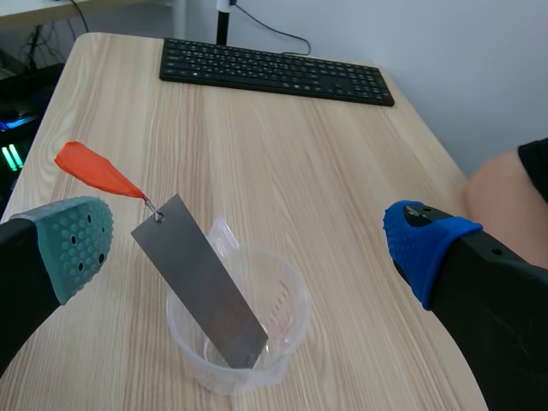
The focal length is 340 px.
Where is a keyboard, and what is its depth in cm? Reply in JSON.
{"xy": [189, 62], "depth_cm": 55.1}
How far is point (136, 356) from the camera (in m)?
0.263
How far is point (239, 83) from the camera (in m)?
0.549
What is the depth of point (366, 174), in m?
0.477
